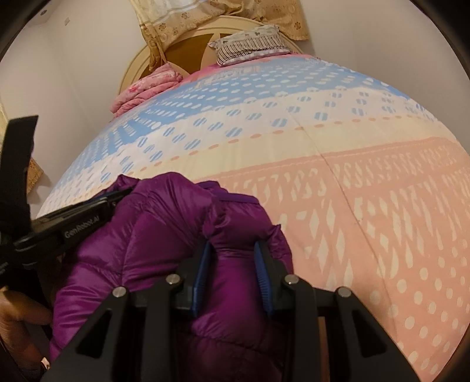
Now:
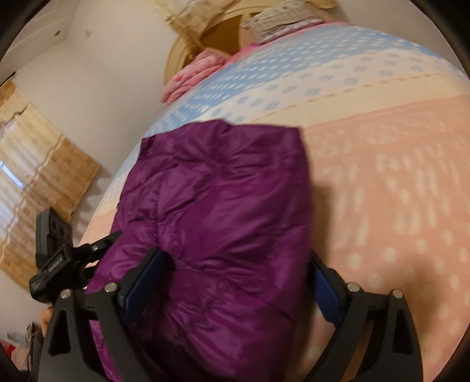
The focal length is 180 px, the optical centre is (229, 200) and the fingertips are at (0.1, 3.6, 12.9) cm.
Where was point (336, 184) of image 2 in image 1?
[315, 231]
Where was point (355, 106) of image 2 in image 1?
[327, 144]
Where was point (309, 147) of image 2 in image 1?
[279, 186]
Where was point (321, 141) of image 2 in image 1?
[293, 180]
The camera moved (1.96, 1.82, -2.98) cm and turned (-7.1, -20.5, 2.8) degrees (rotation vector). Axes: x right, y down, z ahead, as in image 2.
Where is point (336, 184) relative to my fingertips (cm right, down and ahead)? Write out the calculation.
Same point in image 1: (315, 231)
Lens distortion: too large to triangulate
Estimated depth ≈ 12.7 cm
Right of the camera ≈ 8.7 cm
Down from the camera ≈ -1.3 cm
From the fingertips = (right, down, depth) - fingertips = (8.7, -1.3, 12.7) - (0.1, 3.6, 12.9) = (8.6, -4.9, -0.2) cm
Between the fingers? no
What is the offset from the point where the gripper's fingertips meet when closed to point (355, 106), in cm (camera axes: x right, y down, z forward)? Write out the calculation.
Same point in image 1: (327, 144)
Lens distortion: too large to triangulate
Estimated depth ≈ 15.5 cm
Right of the camera ≈ 15.2 cm
Down from the camera ≈ -11.3 cm
From the fingertips = (right, down, depth) - fingertips = (15.2, -11.3, 15.5) - (0.1, 3.6, 12.9) = (15.1, -14.9, 2.6) cm
Between the fingers? no
